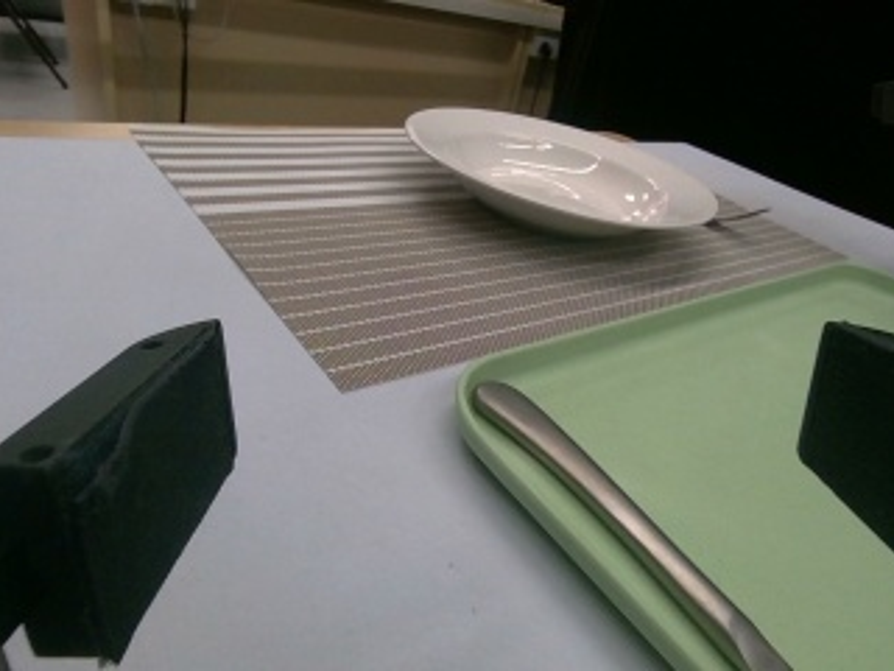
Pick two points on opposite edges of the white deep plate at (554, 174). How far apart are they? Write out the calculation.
True size: about 18.8 cm
Opposite edges: (413, 139), (710, 218)
Apparent size = sqrt((710 - 413)^2 + (218 - 139)^2) = 307 px
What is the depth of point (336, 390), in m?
0.216
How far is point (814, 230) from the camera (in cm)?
52.6
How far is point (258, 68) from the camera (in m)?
1.511
